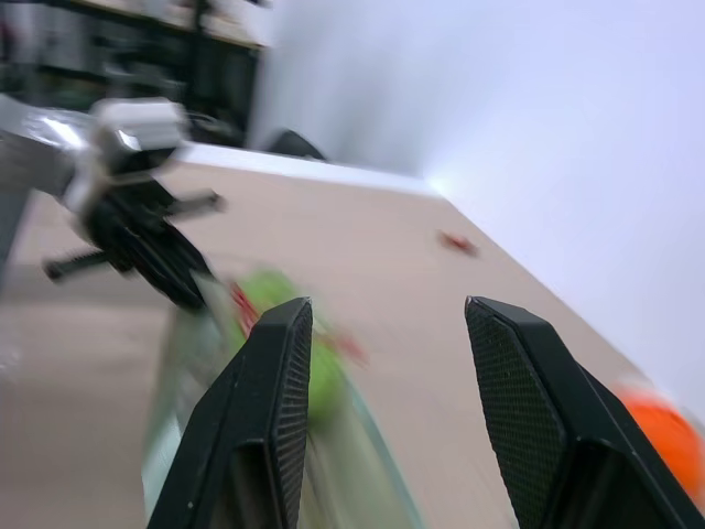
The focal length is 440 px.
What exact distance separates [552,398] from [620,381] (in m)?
0.61

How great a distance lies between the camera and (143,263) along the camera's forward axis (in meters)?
0.28

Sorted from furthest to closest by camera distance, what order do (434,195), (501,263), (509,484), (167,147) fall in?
(434,195)
(501,263)
(167,147)
(509,484)

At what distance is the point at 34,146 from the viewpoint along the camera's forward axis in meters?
0.29

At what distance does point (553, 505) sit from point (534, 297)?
2.278ft

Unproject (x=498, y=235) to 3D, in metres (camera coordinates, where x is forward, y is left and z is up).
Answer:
(0.839, -0.286, 0.059)

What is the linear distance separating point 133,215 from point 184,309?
6.8cm

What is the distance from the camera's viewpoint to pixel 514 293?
69.6cm

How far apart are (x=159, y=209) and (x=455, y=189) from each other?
75.5cm

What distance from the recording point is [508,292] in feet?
2.27

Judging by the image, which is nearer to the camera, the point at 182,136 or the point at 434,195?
the point at 182,136

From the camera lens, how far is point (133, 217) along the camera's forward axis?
27.5 cm

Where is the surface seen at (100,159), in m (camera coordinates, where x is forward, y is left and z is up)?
(0.250, 0.146, 0.062)

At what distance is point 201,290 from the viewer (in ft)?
0.90

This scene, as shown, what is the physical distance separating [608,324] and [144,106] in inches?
26.70

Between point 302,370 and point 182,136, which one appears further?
point 182,136

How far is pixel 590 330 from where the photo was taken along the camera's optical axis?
0.67m

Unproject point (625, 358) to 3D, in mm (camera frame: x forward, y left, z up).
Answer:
(621, -395, -133)

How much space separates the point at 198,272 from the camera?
0.936 ft

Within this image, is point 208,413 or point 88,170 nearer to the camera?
point 208,413

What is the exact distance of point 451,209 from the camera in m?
0.94

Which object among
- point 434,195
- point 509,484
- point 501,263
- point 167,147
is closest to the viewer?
point 509,484

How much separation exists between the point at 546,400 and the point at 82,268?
32.3 centimetres
